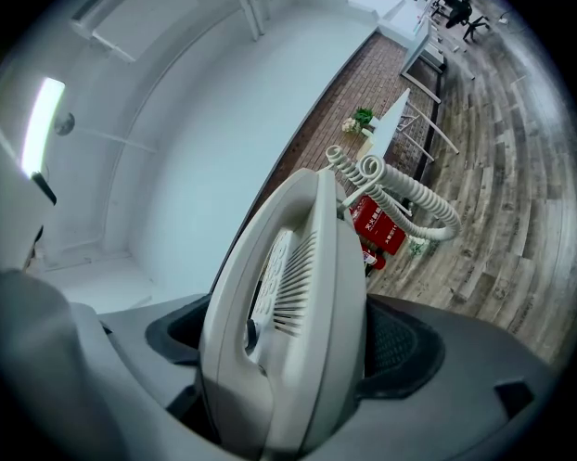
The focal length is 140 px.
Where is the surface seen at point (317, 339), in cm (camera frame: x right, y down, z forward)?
(1.3, 4.6, 5.1)

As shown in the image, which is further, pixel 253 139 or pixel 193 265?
pixel 193 265

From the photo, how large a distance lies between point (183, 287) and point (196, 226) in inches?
33.85

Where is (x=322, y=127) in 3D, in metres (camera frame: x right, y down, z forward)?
(0.365, -1.090, 1.271)

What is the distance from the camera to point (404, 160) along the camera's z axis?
1.22m

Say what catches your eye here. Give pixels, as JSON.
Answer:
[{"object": "telephone", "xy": [294, 307]}]

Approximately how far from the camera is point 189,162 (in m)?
1.26

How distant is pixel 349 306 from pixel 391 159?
5.897 feet

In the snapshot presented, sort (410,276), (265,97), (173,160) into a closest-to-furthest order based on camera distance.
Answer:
(410,276), (265,97), (173,160)

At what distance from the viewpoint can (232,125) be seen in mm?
1188

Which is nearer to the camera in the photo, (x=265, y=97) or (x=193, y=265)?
(x=265, y=97)

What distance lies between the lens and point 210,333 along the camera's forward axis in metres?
0.04

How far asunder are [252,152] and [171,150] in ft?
3.62

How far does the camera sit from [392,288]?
100.5 centimetres

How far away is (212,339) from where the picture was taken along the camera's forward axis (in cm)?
4.3

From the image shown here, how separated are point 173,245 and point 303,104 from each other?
2135mm

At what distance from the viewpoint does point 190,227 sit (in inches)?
53.55

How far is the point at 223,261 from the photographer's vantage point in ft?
4.55
